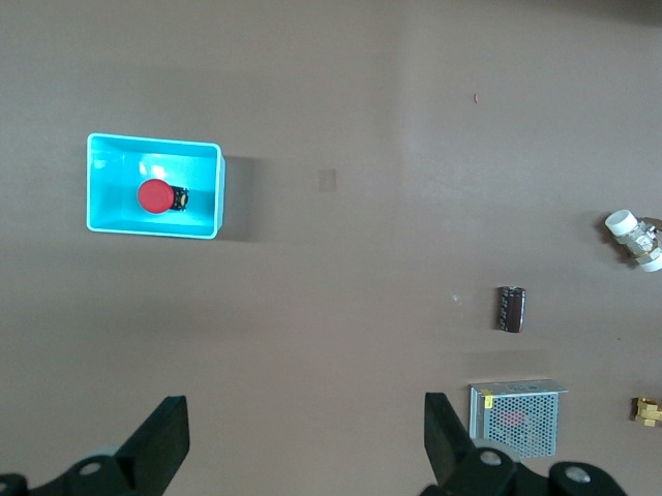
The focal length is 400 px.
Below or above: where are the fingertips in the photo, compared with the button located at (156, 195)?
In the photo, the fingertips are below the button located at (156, 195).
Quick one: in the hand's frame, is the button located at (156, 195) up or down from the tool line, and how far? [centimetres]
For the arm to point straight at the button located at (156, 195), its up/down shift in gripper coordinates is 10.0 cm up.
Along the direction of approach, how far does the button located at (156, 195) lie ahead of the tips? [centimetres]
Projected onto the approach axis, the distance from the fingertips to the button located at (156, 195) comes to 28.5 cm.
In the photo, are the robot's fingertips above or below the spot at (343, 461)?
The robot's fingertips appear above the spot at (343, 461) in the photo.
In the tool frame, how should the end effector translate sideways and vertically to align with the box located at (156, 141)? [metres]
To line the gripper up with the box located at (156, 141) in its own frame, it should move 0.188 m left and 0.161 m up.
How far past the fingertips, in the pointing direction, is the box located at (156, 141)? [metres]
The forward distance from the fingertips along the tool axis to the box located at (156, 141) is 0.294 m.
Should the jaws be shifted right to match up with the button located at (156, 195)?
nope
